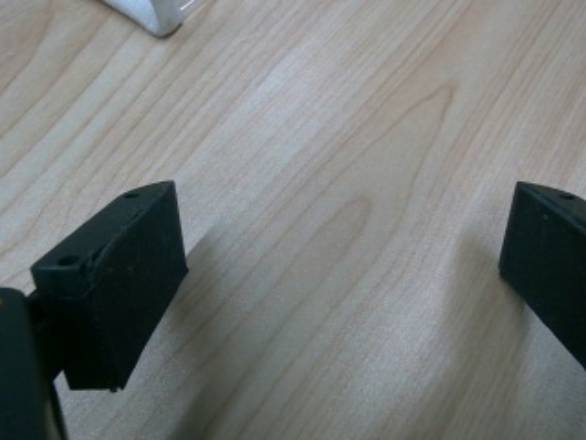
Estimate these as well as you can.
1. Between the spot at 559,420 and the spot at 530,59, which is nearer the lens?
spot at 559,420
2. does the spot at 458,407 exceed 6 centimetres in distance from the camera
yes
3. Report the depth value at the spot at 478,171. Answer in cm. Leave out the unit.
11.3
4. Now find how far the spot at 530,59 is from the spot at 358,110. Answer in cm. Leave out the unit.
6.4
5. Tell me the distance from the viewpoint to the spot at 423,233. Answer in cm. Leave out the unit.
10.6
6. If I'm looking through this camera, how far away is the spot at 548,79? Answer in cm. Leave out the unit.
12.5
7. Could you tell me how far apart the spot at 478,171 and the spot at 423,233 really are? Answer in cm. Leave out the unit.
2.7
